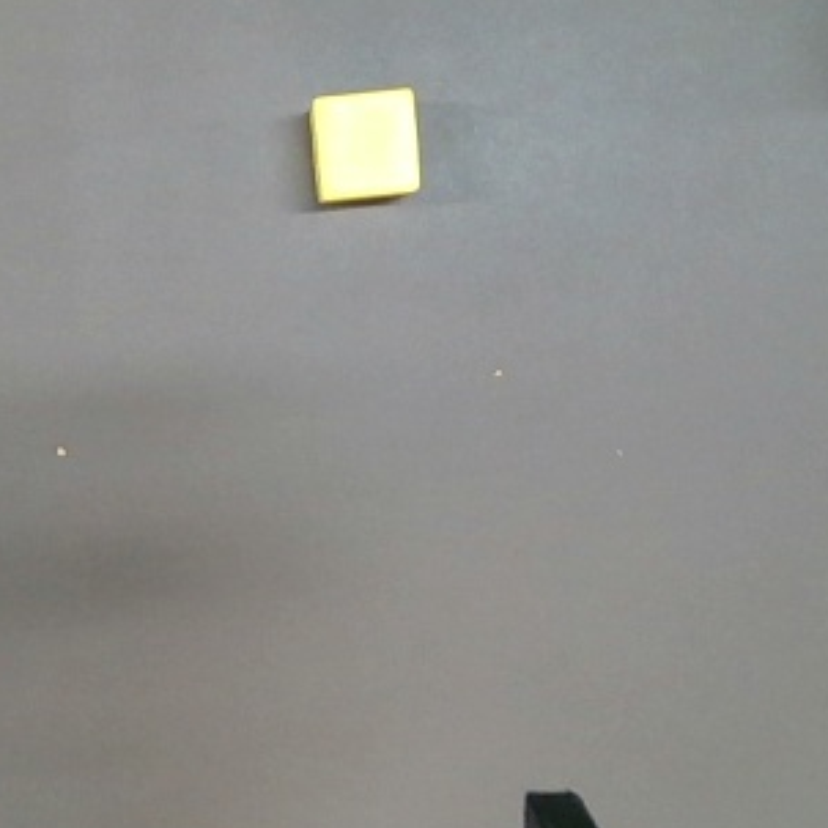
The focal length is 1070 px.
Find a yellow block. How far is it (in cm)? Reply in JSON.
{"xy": [366, 130], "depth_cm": 51.5}
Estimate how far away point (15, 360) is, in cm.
58.1
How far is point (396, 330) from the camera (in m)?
0.575
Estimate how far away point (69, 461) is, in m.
0.589
